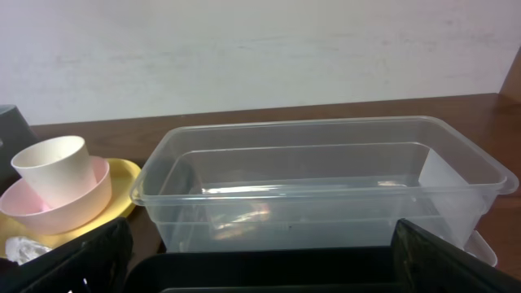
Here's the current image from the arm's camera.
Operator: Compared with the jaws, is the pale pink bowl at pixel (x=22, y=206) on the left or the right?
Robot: left
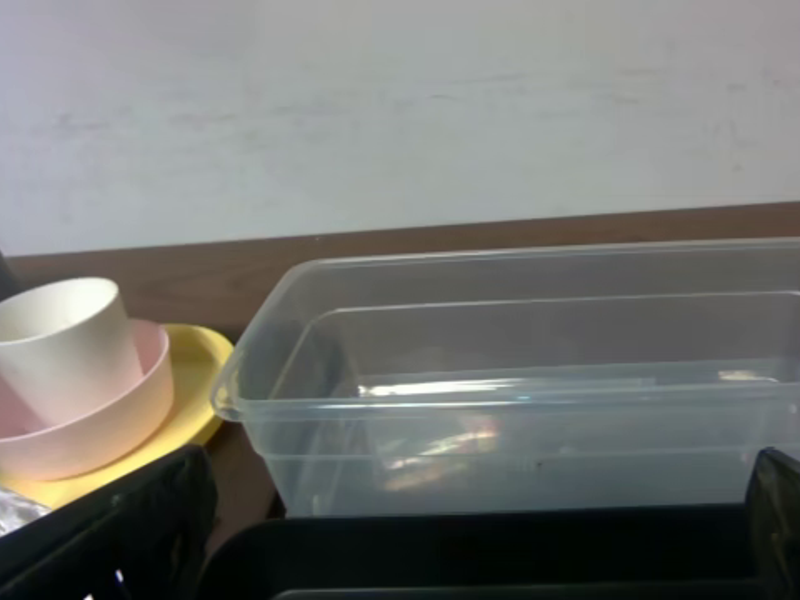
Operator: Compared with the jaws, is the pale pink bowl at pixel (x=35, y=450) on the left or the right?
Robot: left
